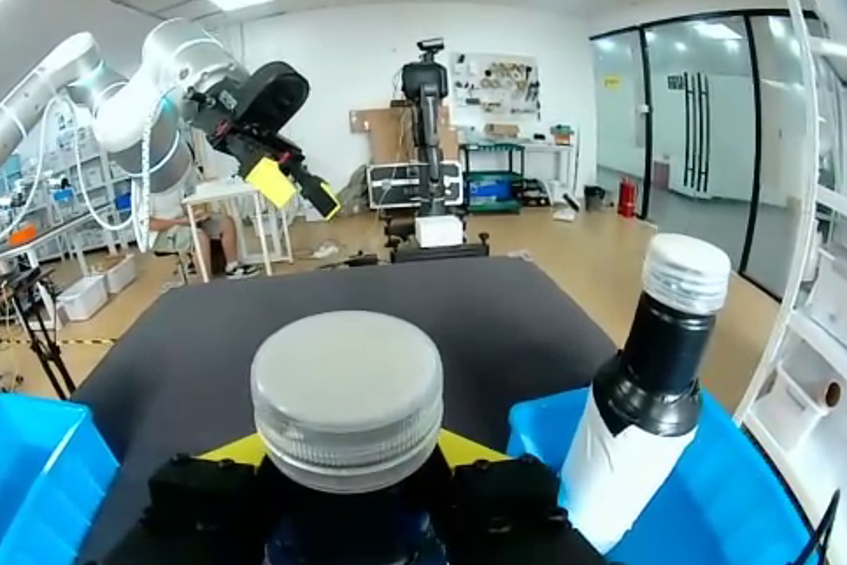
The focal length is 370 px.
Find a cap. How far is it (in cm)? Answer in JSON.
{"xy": [346, 383], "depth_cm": 7.3}
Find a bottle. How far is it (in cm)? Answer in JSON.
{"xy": [639, 423], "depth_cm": 11.9}
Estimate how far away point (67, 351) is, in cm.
187.6
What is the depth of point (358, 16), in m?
3.285
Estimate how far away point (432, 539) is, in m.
0.089
